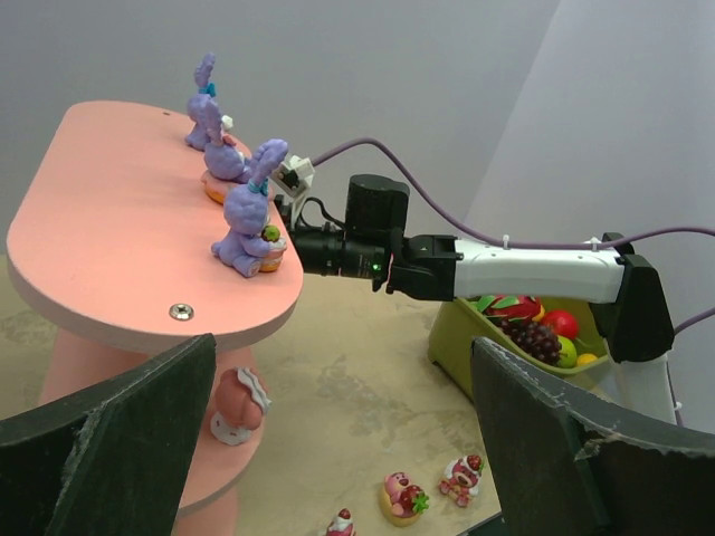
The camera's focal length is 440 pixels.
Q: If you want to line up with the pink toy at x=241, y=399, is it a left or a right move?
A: Horizontally, the pink toy at x=241, y=399 is offset from the gripper to the left.
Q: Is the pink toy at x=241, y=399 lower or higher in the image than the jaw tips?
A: In the image, the pink toy at x=241, y=399 appears lower than the jaw tips.
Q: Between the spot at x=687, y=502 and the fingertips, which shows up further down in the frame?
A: In the frame, the spot at x=687, y=502 appears further down.
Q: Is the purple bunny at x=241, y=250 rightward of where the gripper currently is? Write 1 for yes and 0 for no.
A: 0
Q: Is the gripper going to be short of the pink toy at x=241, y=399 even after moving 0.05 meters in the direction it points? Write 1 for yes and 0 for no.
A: 1
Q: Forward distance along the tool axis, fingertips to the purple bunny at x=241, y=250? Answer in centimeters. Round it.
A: The fingertips would draw level with the purple bunny at x=241, y=250 after a forward move of 12 centimeters.
